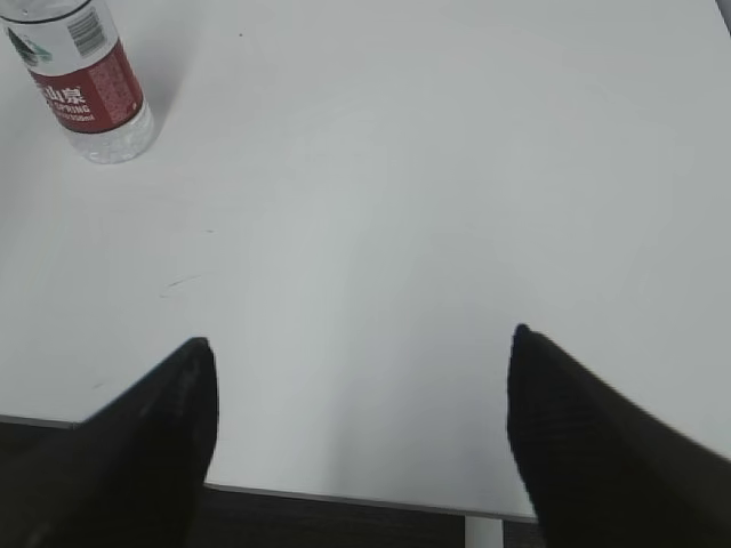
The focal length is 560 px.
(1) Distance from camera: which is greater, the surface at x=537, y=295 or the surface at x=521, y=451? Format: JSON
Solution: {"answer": "surface at x=537, y=295"}
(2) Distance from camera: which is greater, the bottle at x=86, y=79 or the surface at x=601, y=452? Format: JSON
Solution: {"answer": "bottle at x=86, y=79"}
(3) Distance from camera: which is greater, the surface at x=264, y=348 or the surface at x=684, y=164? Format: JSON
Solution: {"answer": "surface at x=684, y=164"}
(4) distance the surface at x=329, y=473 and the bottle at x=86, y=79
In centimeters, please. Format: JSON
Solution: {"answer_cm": 28.6}
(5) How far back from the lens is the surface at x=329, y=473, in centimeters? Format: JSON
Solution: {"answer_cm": 31.2}
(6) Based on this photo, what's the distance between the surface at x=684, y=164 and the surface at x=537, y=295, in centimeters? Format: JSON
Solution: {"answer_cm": 17.5}
